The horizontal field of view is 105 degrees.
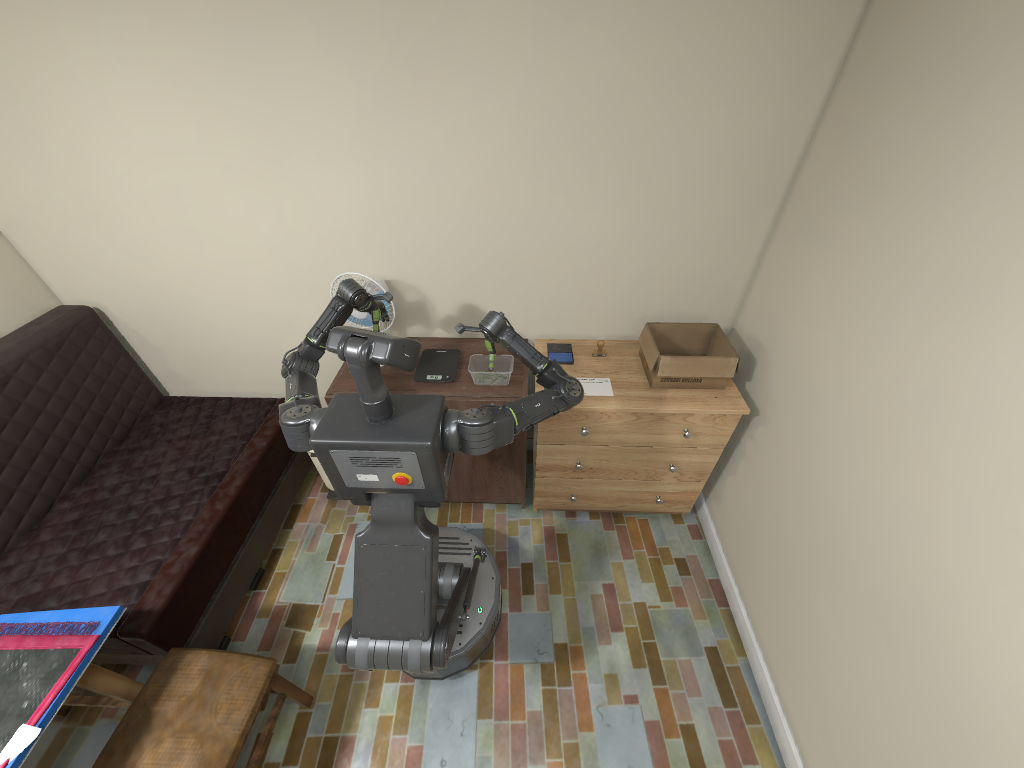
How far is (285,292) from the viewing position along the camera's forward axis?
171.7cm

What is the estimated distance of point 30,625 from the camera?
1032 mm

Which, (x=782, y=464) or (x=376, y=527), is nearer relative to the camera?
(x=376, y=527)

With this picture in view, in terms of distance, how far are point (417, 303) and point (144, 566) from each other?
4.611ft

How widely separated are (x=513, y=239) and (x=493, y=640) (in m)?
1.613

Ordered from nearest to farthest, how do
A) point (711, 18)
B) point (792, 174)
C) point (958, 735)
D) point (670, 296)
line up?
1. point (958, 735)
2. point (711, 18)
3. point (792, 174)
4. point (670, 296)

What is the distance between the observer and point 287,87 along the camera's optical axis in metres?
1.235

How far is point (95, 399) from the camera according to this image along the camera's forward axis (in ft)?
5.822

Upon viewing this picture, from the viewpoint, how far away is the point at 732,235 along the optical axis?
148.4cm

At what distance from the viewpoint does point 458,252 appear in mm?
1568

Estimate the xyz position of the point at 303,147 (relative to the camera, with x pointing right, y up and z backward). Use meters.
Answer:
(-0.713, 0.809, -1.344)

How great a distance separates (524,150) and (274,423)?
5.556 ft

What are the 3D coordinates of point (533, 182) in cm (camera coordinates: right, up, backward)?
(7.6, 71.2, -138.9)

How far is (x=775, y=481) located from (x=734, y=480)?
11.20 inches

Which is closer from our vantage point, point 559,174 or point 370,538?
point 370,538

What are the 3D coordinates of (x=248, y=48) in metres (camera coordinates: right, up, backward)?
(-0.788, 1.004, -1.176)

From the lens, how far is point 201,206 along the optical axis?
1487mm

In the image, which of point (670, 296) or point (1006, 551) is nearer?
point (1006, 551)

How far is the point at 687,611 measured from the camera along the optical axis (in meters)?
1.679

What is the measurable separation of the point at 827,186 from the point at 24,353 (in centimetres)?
291.0

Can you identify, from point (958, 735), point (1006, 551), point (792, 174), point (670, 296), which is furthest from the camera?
point (670, 296)

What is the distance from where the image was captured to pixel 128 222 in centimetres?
153.8

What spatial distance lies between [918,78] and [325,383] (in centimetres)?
235.8
